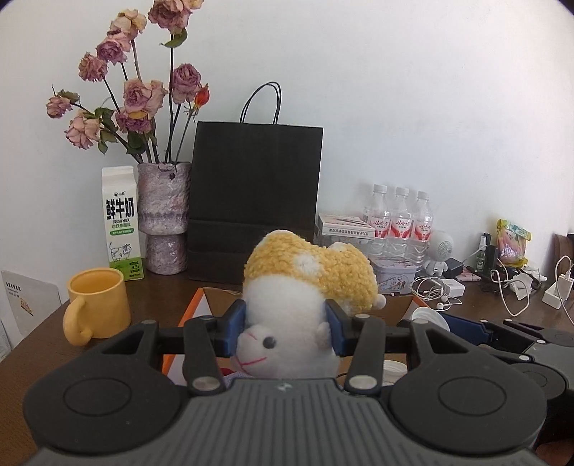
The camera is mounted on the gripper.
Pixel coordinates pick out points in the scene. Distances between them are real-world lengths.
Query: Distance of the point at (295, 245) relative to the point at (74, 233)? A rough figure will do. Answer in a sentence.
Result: The straight-line distance between the point at (74, 233) and the point at (295, 245) is 0.78 meters.
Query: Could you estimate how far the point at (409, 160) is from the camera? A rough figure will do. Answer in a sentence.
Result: Measured from the camera, the point at (409, 160) is 0.61 meters away.
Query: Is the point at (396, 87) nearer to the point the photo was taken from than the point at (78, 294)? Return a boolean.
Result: False
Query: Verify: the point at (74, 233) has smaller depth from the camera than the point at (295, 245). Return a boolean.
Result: False
